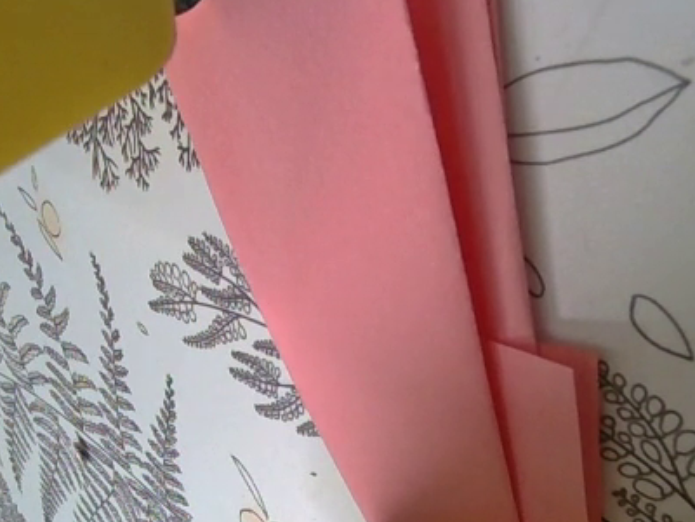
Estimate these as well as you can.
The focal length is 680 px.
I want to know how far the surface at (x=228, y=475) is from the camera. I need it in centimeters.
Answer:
It's about 11.6 centimeters away.
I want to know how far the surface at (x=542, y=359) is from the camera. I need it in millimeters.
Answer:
Close to 65 millimeters.
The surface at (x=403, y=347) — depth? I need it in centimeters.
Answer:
It's roughly 7.7 centimeters from the lens.
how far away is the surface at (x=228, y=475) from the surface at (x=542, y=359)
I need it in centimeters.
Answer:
Roughly 7.0 centimeters in a straight line.
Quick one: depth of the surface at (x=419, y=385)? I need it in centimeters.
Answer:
Roughly 7.6 centimeters from the viewpoint.
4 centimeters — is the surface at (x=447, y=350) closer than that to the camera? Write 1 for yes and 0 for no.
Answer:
0
